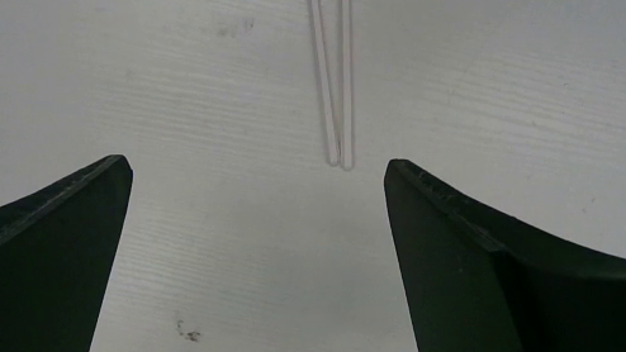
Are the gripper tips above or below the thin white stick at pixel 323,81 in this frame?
below
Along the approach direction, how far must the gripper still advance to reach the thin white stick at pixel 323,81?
about 11 cm
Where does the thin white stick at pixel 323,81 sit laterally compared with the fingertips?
right 3 cm
